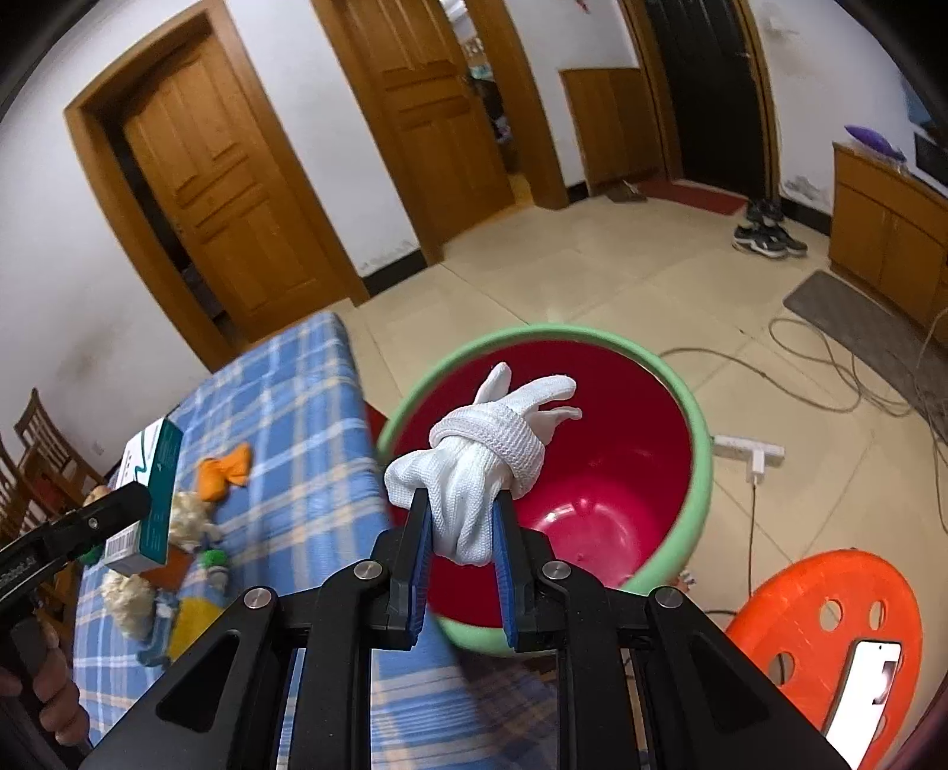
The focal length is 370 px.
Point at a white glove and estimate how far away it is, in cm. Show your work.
Location: (486, 451)
Edges: (435, 424), (534, 485)
Span in pixels = sqrt((534 - 435)**2 + (485 - 424)**2) = 116 px
Real span ~ 4.0 cm
Distance from the camera = focal length * real span / span in pixels = 370 * 4.0 / 116 = 12.8 cm
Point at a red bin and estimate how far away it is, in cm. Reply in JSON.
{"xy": [703, 468], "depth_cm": 16.3}
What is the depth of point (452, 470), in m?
0.113
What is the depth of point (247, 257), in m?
1.709
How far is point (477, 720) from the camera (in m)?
0.119
